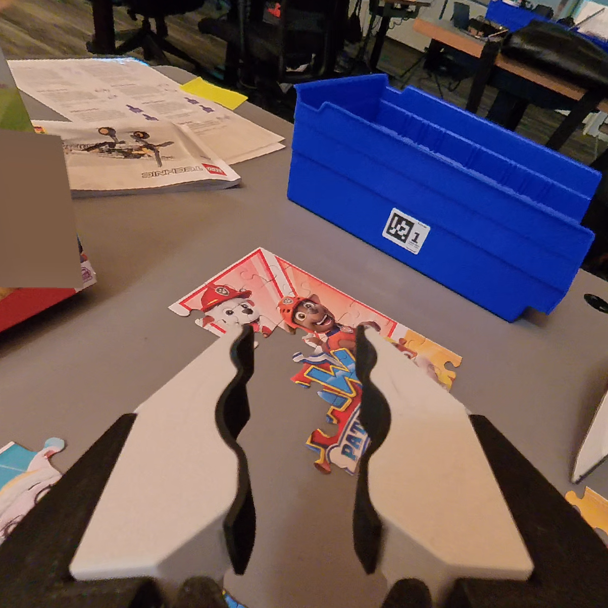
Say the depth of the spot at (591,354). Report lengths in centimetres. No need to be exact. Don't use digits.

Thirty-eight centimetres.

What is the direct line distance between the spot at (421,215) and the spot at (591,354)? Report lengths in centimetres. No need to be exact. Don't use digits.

Twenty-one centimetres.

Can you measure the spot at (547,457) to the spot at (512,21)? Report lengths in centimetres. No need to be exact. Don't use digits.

Two hundred forty-six centimetres.

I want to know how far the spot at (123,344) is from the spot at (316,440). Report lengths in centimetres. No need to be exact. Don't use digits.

Thirteen centimetres.

